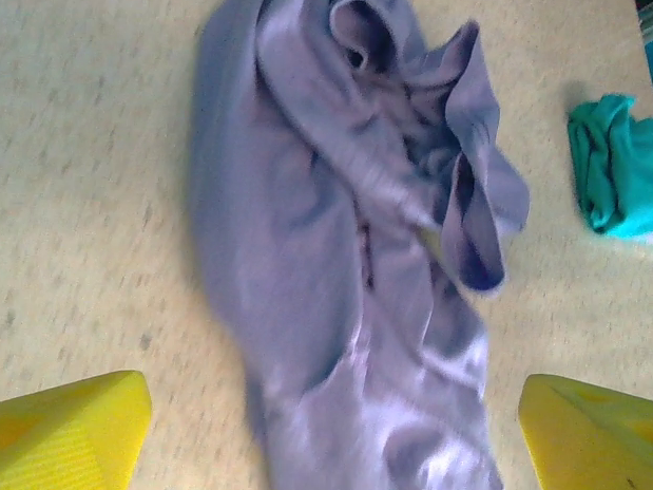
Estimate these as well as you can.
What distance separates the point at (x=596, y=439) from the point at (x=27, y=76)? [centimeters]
Approximately 29.2 cm.
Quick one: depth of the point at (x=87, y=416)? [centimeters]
Approximately 7.2 cm.
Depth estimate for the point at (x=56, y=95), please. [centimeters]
Approximately 23.0 cm.
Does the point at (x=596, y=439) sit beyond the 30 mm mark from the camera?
Yes.
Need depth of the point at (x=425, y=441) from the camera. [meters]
Approximately 0.234 m.
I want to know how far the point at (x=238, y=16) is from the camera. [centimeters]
Approximately 26.0 cm.
